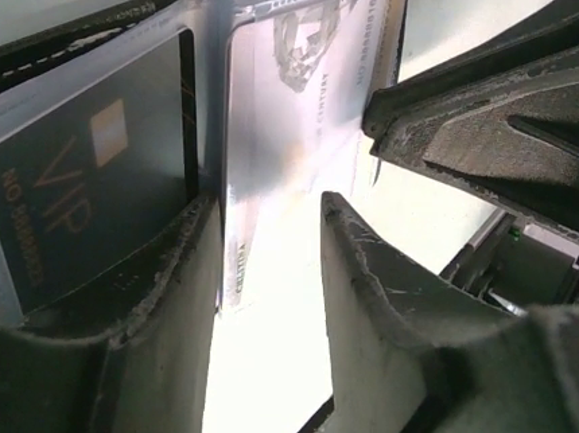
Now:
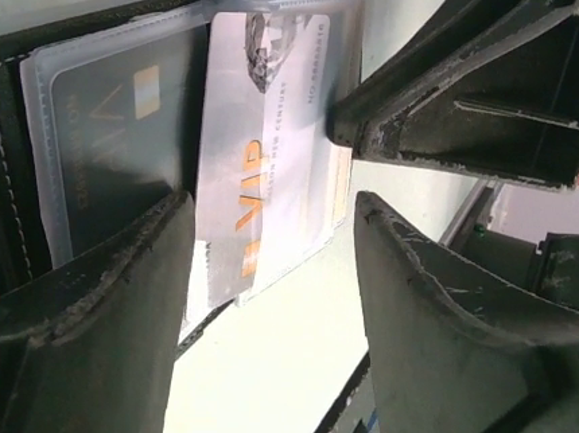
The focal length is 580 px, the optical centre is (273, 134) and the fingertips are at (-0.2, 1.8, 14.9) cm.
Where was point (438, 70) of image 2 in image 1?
[497, 81]
